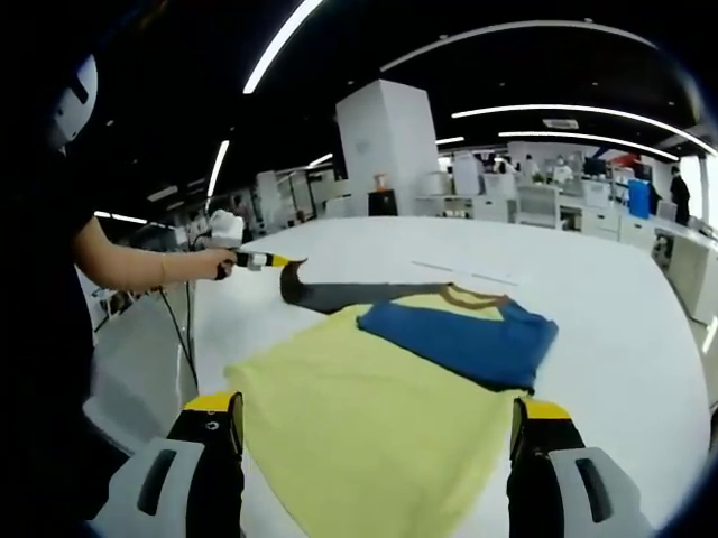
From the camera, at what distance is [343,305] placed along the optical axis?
1.556ft

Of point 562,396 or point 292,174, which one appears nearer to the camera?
point 562,396

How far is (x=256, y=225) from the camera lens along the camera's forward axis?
5140 mm

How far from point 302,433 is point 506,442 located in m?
0.209

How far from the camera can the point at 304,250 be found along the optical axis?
3.323 feet

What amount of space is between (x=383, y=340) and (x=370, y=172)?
3184mm

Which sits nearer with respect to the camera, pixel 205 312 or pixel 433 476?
pixel 433 476

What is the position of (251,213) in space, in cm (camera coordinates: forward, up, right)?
(506.9, 181.8, -293.9)

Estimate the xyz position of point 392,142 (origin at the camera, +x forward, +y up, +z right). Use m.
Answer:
(2.606, 1.841, 0.250)

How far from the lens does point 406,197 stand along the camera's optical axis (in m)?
2.925

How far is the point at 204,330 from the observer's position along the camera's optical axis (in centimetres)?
47.4

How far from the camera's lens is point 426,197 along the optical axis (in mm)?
2673

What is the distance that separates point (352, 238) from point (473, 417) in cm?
93.5

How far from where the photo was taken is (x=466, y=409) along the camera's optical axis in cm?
21.2

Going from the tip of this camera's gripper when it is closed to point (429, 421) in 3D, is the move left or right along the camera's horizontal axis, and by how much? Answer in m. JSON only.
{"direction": "right", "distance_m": 0.046}

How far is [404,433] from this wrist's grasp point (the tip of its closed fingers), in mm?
118

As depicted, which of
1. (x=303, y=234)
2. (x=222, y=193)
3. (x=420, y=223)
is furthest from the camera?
(x=222, y=193)

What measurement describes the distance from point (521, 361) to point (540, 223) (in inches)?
85.00

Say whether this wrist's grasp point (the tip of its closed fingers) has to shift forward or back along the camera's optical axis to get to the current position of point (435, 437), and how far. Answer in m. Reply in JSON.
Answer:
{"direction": "forward", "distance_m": 0.062}

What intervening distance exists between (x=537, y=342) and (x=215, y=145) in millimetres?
5213

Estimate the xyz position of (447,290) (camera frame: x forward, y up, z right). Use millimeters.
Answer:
(447, -6, 145)

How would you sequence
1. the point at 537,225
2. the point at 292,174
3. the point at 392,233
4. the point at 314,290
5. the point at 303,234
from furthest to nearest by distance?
the point at 292,174, the point at 537,225, the point at 303,234, the point at 392,233, the point at 314,290

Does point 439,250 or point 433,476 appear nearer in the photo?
point 433,476

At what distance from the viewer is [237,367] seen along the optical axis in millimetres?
329

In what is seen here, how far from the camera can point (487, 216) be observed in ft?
7.097

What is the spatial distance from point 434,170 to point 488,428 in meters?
3.608

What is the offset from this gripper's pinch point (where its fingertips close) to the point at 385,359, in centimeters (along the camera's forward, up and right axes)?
(18.4, -4.2, 0.6)
